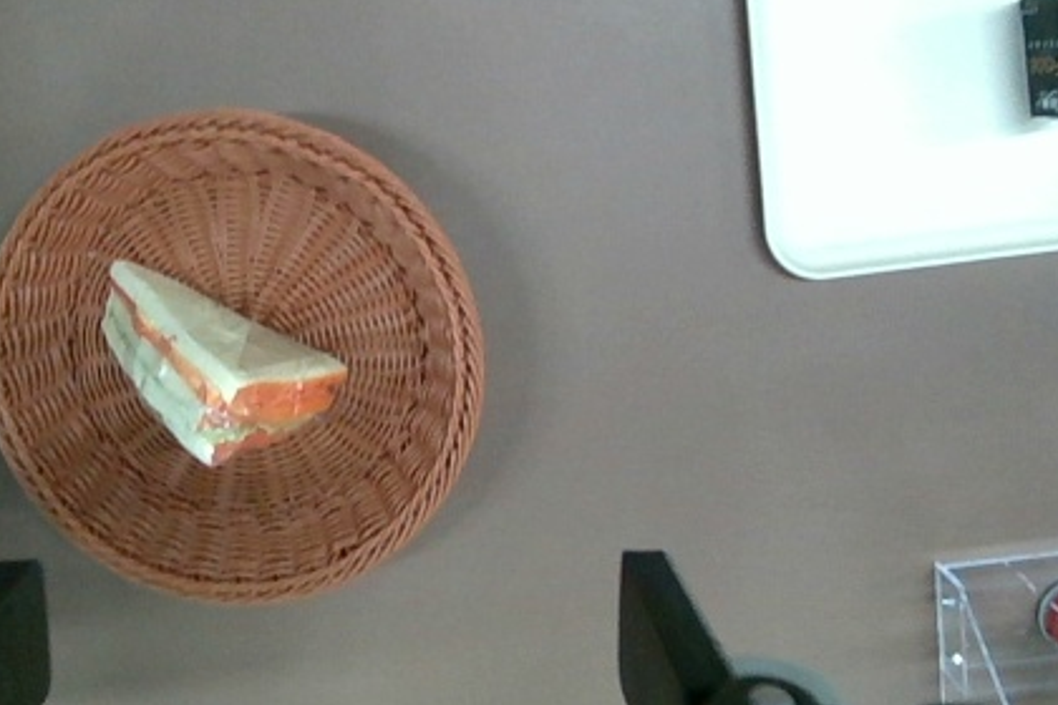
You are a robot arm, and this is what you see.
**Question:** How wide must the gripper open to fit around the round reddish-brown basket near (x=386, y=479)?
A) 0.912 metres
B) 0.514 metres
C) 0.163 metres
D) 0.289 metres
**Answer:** D

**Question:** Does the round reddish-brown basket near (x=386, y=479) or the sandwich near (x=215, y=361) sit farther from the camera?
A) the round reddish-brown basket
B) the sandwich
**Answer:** A

